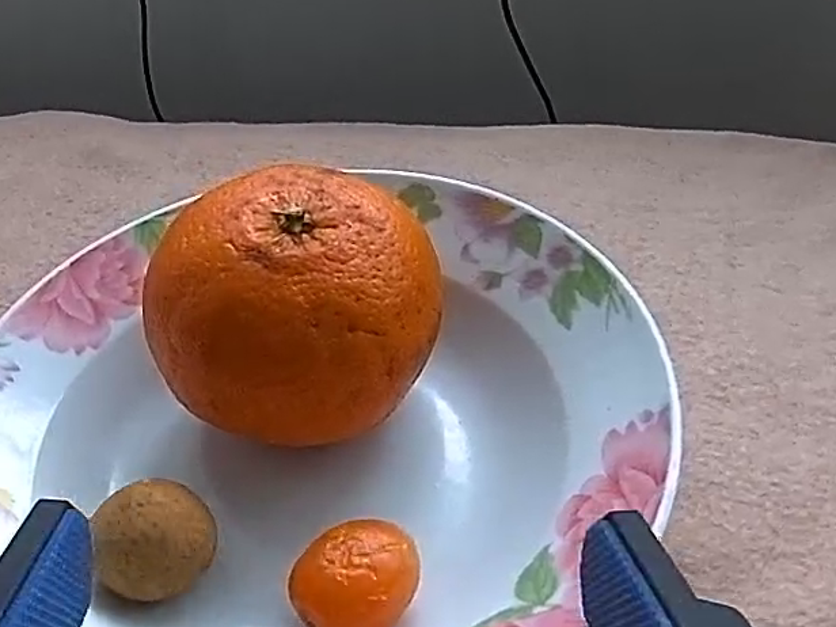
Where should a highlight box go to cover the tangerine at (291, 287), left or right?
Left
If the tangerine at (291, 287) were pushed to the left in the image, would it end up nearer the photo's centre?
No
